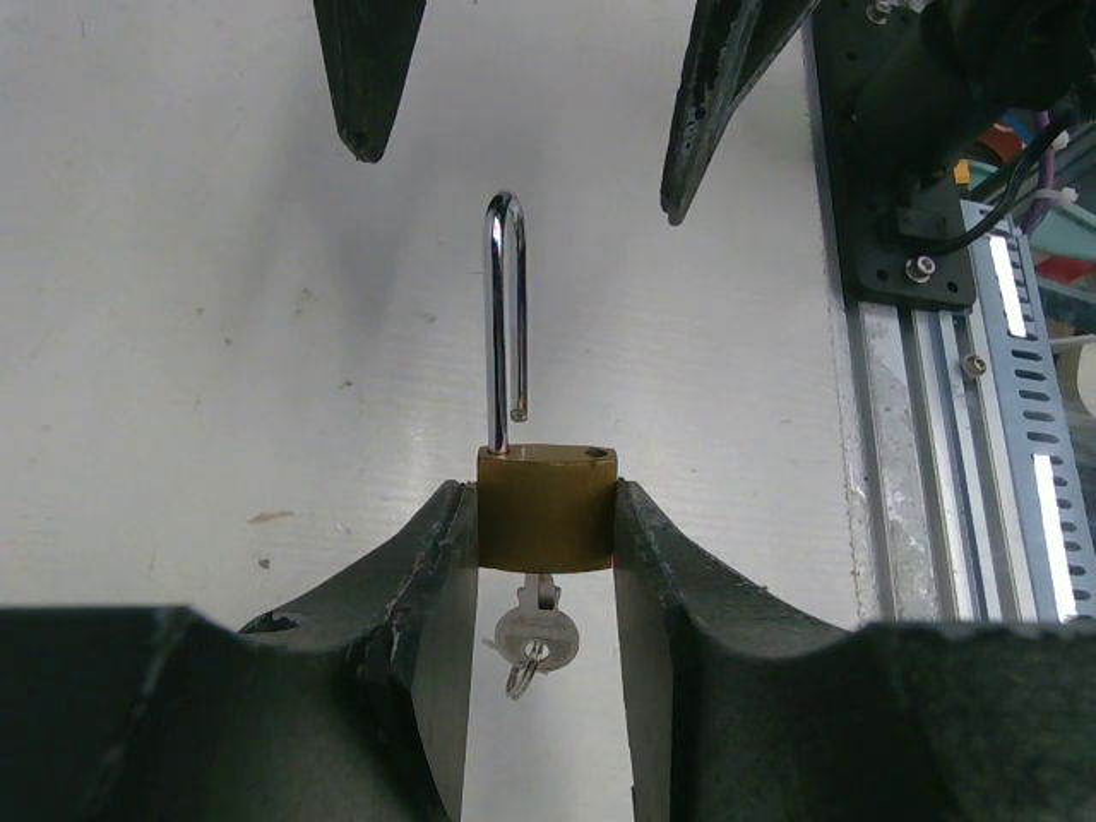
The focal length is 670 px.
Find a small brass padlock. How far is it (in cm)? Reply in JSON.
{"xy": [545, 495], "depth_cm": 13.8}
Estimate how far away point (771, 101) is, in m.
0.354
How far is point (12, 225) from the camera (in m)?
0.253
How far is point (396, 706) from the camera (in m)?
0.071
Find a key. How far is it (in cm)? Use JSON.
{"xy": [538, 620], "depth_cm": 15.3}
